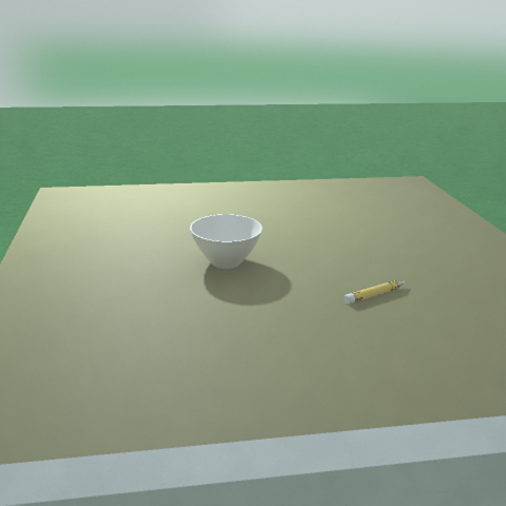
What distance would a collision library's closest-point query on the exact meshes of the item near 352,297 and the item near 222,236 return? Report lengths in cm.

15.0

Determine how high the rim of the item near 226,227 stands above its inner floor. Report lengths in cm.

4.9

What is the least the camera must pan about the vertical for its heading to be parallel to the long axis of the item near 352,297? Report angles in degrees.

58

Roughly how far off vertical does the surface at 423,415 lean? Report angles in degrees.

90

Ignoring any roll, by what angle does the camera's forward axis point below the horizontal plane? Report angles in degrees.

25

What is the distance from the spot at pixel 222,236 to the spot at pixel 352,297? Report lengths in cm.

23.6

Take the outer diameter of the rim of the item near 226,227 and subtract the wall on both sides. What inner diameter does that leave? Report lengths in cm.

10.2

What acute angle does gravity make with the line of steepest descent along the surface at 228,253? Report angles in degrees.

27

